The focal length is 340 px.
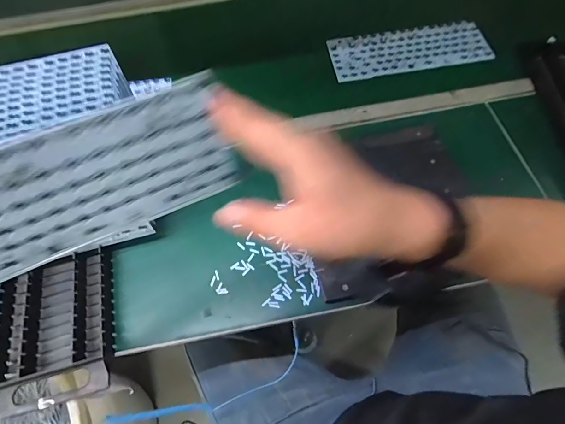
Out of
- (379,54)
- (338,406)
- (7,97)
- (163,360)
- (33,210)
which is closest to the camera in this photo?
(33,210)

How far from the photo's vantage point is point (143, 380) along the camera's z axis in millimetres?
1061

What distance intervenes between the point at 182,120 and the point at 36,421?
0.867m

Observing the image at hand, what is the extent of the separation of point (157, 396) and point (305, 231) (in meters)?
1.092

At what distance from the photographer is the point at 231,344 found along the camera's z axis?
633 mm

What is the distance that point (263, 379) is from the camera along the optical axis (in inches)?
22.57

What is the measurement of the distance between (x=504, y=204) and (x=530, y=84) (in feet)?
1.549

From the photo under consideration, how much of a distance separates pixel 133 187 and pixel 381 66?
566mm

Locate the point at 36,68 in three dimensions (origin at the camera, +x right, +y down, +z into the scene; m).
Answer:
(-0.353, -0.206, 0.481)

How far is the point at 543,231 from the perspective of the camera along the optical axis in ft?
0.949

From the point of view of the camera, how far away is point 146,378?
1064 mm

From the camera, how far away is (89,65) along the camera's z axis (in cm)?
47.6

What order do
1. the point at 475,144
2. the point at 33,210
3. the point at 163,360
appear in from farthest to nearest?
1. the point at 163,360
2. the point at 475,144
3. the point at 33,210

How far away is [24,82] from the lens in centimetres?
46.9

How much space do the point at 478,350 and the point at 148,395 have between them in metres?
0.956

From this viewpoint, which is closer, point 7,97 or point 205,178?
point 205,178

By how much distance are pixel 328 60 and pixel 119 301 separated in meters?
0.577

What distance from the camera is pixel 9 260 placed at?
10.72 inches

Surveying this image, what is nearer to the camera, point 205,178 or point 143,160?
point 143,160

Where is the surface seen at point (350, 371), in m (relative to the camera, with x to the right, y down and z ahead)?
(0.224, 0.527, 1.107)

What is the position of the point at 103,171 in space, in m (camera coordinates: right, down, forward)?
(-0.129, -0.029, 0.243)

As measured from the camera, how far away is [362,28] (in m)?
0.943

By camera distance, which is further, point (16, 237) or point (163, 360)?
point (163, 360)
